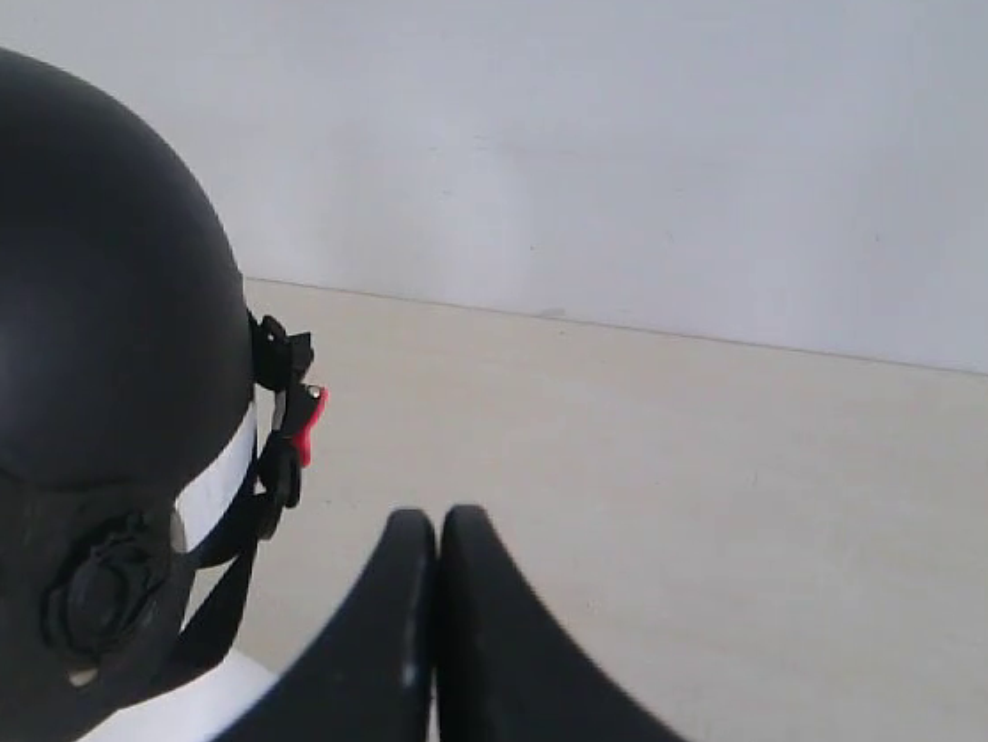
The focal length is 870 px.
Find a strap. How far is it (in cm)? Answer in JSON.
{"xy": [281, 355], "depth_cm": 31.3}
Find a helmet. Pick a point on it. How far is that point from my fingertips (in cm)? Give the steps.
Where the fingertips would meet: at (439, 567), depth ≈ 12.0 cm
Helmet: at (73, 350), depth ≈ 19.6 cm
Ahead = object depth - fingertip depth = 19.6 - 12.0 = 7.6 cm
Right of the fingertips ≈ -8.2 cm
Down from the fingertips ≈ -2.8 cm
Straight-line distance = √(ahead² + right² + down²) = √(7.6² + (-8.2)² + (-2.8)²) = 11.5 cm
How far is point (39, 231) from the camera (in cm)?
19.7
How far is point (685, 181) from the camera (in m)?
0.57
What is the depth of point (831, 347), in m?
0.62
